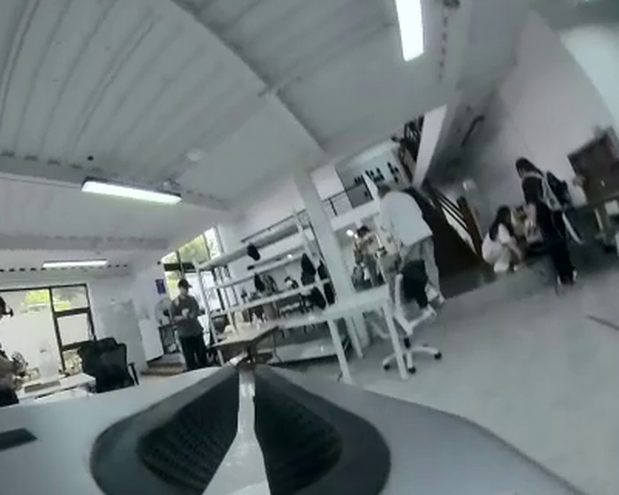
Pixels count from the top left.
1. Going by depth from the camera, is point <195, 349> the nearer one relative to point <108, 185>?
nope
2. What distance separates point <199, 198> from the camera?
approximately 3.33 metres
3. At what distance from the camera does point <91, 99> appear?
approximately 1.12 metres
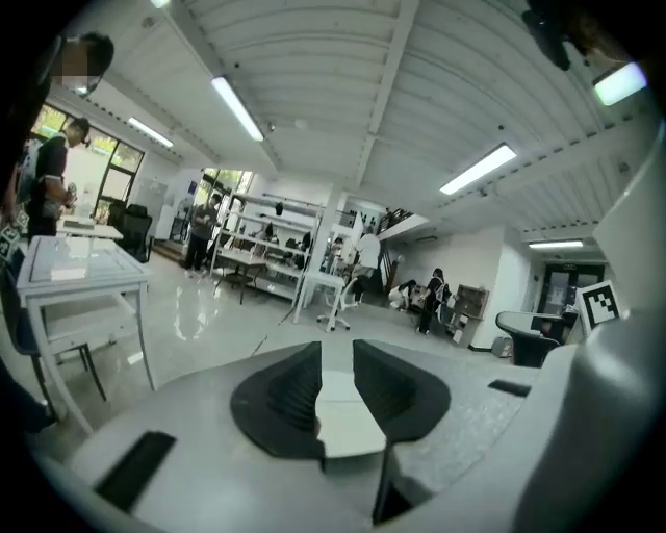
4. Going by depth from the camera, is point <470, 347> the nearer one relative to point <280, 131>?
nope
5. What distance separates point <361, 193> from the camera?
approximately 3.26 metres
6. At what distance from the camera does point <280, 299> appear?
approximately 2.96 metres
